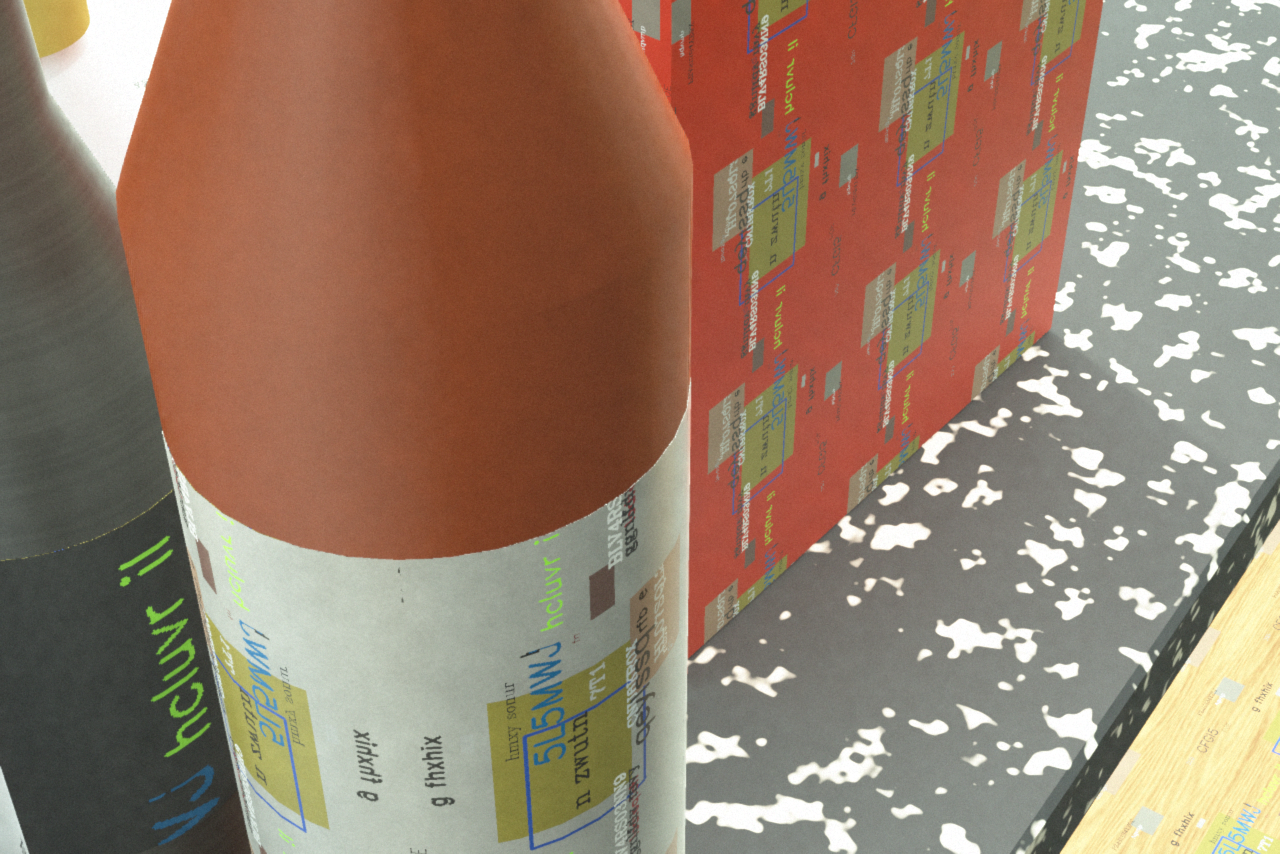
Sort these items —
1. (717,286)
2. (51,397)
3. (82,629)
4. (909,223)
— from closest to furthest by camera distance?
1. (51,397)
2. (82,629)
3. (717,286)
4. (909,223)

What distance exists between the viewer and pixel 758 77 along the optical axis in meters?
0.363

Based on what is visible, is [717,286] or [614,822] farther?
[717,286]

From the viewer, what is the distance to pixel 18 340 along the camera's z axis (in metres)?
0.285

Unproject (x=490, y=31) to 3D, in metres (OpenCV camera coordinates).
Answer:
(-0.017, -0.045, 0.222)

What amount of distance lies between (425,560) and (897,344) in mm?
231

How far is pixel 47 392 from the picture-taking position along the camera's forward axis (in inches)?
11.37

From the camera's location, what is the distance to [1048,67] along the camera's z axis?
1.525 ft

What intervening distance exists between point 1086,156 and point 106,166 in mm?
330

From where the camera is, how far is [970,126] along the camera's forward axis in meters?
0.444

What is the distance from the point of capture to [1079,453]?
498mm

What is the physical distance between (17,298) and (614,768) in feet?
0.369

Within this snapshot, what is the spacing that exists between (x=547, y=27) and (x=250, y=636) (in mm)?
99

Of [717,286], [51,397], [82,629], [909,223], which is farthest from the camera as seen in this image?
[909,223]

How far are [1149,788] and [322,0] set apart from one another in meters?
1.517

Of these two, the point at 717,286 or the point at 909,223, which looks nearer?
the point at 717,286

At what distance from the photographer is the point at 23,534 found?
0.984 feet

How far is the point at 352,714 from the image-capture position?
0.272 m

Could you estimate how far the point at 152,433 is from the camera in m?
0.306

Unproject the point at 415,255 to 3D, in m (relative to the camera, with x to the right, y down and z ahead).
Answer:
(-0.026, -0.020, 0.226)

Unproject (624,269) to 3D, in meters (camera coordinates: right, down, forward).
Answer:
(-0.002, -0.019, 0.238)

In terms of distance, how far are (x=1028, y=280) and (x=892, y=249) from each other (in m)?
0.085
